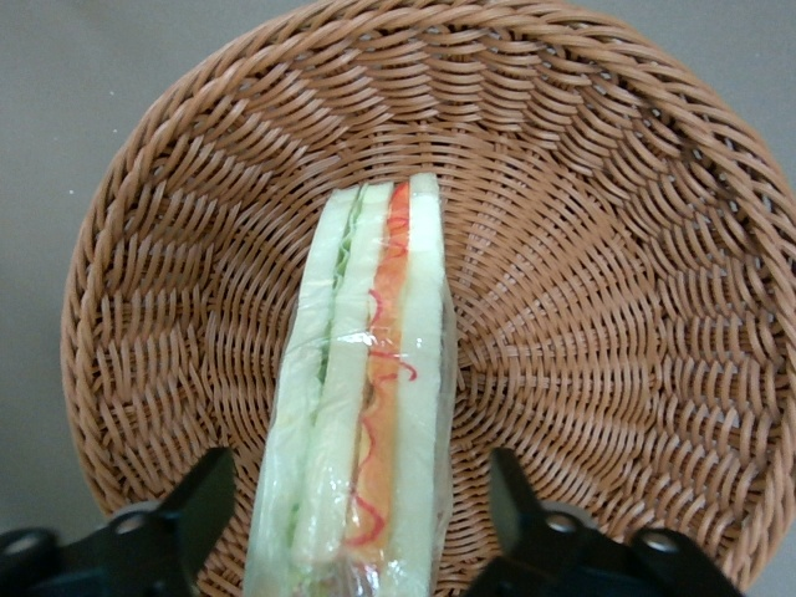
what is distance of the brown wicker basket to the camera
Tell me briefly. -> I'd estimate 0.210 m.
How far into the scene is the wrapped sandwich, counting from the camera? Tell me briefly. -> Around 0.125 m.
